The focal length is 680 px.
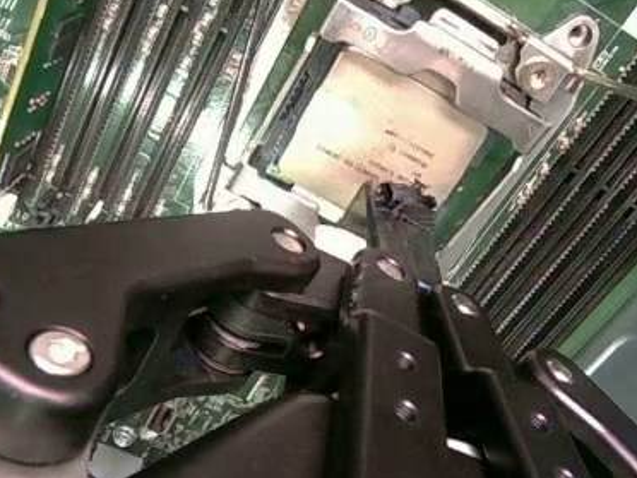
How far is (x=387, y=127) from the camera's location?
0.168 meters

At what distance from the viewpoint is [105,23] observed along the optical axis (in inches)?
6.40

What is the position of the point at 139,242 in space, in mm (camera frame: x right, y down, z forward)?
(-24, 1, 94)

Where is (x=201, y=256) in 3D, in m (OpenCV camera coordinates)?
(-0.017, 0.003, 0.098)

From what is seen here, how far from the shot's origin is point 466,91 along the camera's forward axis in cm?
16.3

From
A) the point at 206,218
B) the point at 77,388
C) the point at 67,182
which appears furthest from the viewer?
the point at 67,182

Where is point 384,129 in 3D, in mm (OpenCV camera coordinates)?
(16, -27, 169)

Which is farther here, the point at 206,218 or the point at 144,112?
the point at 144,112

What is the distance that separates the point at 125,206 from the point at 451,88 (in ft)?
0.301

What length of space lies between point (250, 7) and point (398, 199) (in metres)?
0.057

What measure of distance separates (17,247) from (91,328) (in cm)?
1.5

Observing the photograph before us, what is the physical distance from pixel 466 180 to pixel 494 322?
4.8 cm

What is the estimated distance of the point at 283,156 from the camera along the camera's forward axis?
173 millimetres

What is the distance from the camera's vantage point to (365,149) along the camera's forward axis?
6.74 inches

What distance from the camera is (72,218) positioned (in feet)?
0.599

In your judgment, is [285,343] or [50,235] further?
[285,343]

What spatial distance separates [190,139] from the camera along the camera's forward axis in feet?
0.584

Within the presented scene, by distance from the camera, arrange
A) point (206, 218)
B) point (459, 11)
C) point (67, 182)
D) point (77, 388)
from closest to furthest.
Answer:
point (77, 388)
point (206, 218)
point (459, 11)
point (67, 182)

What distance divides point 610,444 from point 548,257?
9.1cm

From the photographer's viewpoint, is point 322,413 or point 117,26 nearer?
point 322,413

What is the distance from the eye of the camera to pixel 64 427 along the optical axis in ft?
0.219

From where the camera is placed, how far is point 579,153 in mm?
173

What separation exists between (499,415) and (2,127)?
0.379 ft
